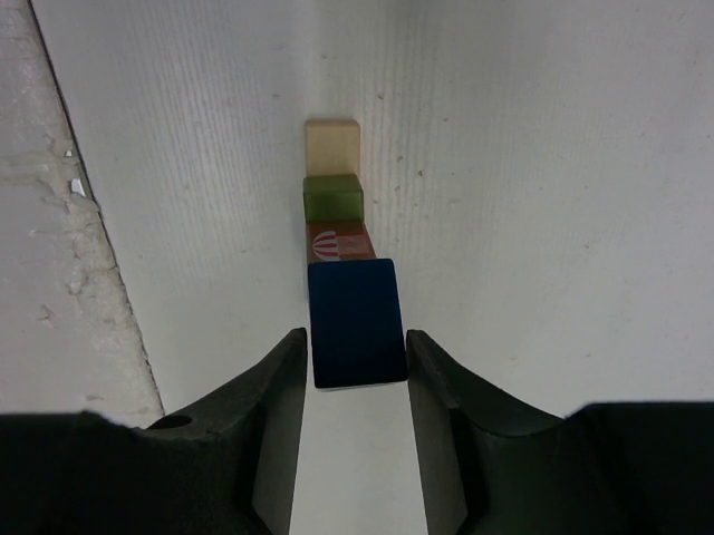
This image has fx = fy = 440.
Estimate how far from the lens the reddish brown block @ x=337, y=239 is. Measure in cm.
Answer:
20.0
Less than 7.4 centimetres from the camera: is that where the dark blue block @ x=355, y=321 is? Answer yes or no.
Answer:
no
Between the tan block @ x=333, y=144 and the table @ x=536, y=167, what's closest to the camera?
Answer:
tan block
How far is point x=123, y=193 from the tan block @ x=333, y=144 in cm?
Answer:
11.9
The olive green block @ x=333, y=197 to the dark blue block @ x=355, y=321, how far in cm?
Answer:
9.3
